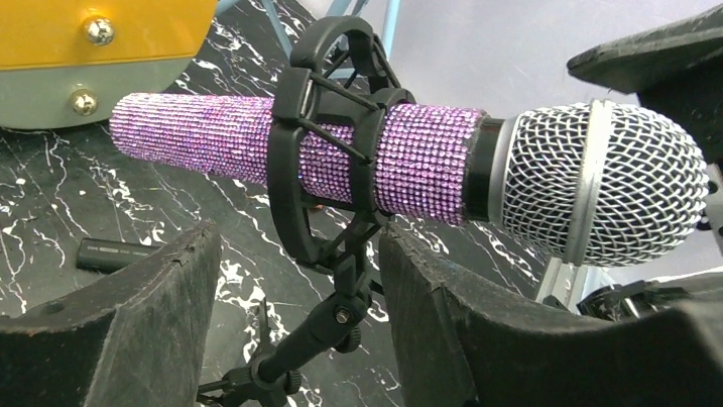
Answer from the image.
Looking at the image, is the purple microphone at pixel (590, 169) situated on the gripper's left or right? That's right.
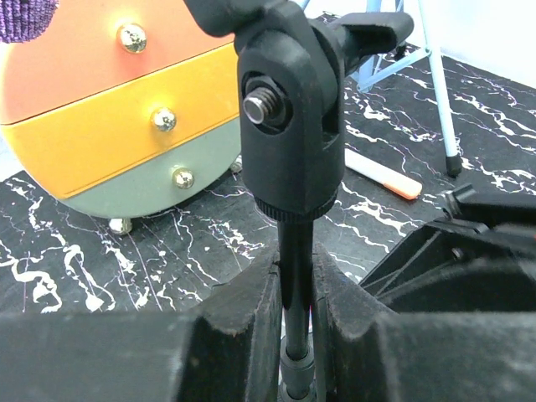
Looking at the image, is the purple microphone situated on the gripper's left or right? That's left.
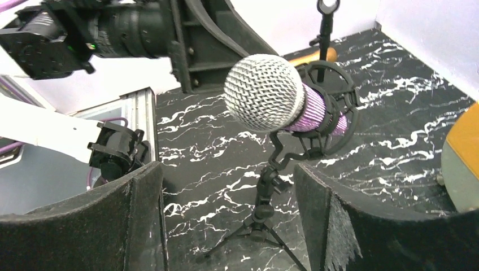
Looking at the image, is the purple microphone situated on the gripper's left or right? That's right.
